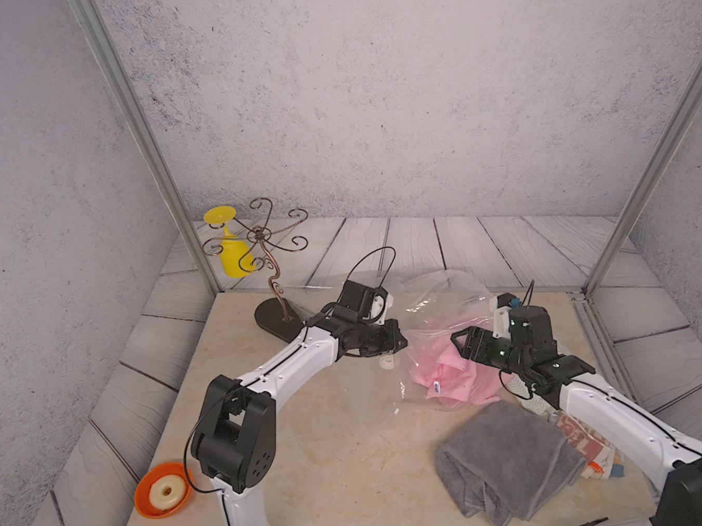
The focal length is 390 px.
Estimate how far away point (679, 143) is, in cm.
89.4
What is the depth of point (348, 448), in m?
0.908
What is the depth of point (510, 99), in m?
0.857
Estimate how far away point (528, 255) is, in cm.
118.5
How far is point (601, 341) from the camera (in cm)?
113.1
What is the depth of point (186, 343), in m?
1.096
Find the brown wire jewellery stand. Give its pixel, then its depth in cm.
(260, 234), 92.0 cm
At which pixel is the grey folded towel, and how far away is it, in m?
(504, 464), 0.834 m
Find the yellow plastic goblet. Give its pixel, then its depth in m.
(235, 253), 0.981 m
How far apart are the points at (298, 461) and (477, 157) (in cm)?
83.4
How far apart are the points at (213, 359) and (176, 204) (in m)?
0.414
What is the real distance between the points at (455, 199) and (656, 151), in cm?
47.2
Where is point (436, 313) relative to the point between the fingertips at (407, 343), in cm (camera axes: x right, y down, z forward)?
7.8, -7.0, 9.9
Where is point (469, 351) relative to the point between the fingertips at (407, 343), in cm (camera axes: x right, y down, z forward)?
11.4, 0.7, -11.9
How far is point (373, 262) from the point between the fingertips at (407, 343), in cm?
23.3
